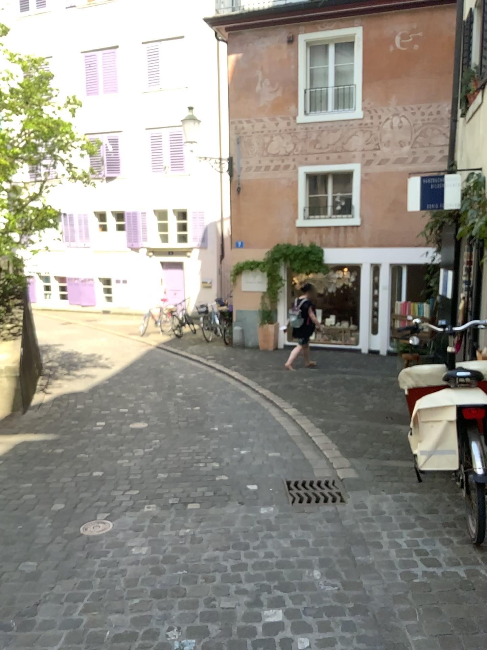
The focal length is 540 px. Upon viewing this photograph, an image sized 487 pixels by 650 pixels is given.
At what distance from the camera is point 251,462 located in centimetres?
441

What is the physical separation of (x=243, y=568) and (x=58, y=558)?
3.30 feet

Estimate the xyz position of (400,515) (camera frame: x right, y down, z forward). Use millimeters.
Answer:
(945, 1162, 3293)

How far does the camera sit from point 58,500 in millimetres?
3711

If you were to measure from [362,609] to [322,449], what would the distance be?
2.36 meters

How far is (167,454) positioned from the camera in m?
4.62

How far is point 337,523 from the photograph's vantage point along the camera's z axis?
128 inches

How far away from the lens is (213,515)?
3.40 metres

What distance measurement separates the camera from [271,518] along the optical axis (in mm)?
3355

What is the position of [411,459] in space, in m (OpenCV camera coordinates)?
(1.30, 1.06, 4.24)

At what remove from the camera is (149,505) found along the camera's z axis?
3572 mm

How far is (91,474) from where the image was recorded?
418 centimetres

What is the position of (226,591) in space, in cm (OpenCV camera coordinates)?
(-9, 125, 254)

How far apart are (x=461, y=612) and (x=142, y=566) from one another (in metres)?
1.53

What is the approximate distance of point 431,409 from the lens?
110 inches
